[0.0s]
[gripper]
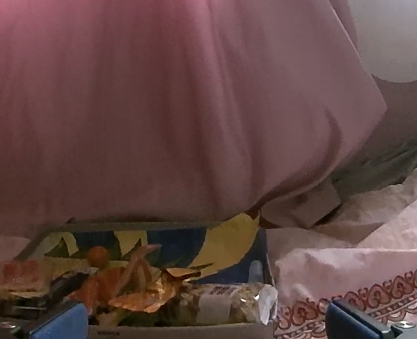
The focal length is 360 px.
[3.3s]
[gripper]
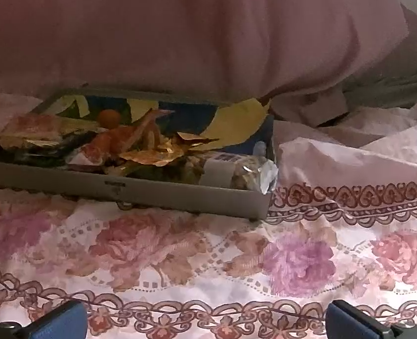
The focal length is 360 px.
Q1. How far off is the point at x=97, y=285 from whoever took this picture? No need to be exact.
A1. around 12 inches

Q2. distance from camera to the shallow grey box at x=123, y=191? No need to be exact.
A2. around 16 inches

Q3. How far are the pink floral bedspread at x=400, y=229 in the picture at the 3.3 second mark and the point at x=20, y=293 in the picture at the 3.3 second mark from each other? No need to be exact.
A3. around 16 inches

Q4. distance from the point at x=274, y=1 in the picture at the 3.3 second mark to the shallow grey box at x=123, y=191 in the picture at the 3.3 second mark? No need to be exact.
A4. around 17 inches

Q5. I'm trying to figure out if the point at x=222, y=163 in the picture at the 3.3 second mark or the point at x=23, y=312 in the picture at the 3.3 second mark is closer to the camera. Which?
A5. the point at x=23, y=312 in the picture at the 3.3 second mark

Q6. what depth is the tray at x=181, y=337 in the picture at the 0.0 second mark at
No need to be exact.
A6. around 13 inches

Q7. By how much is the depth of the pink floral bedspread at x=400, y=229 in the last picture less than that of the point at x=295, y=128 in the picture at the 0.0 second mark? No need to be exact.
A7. 9 inches

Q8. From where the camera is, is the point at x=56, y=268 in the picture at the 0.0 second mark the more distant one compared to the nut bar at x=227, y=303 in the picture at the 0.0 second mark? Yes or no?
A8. yes

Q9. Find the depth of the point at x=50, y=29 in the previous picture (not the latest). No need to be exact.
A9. around 27 inches

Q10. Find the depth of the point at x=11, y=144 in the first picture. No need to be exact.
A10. around 28 inches

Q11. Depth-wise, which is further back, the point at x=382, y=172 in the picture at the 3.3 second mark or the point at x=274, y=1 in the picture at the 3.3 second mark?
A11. the point at x=274, y=1 in the picture at the 3.3 second mark

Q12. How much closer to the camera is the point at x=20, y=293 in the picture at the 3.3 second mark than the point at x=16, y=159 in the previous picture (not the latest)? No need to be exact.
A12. 17 inches

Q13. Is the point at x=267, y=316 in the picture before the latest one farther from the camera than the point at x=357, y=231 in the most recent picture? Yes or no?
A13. no

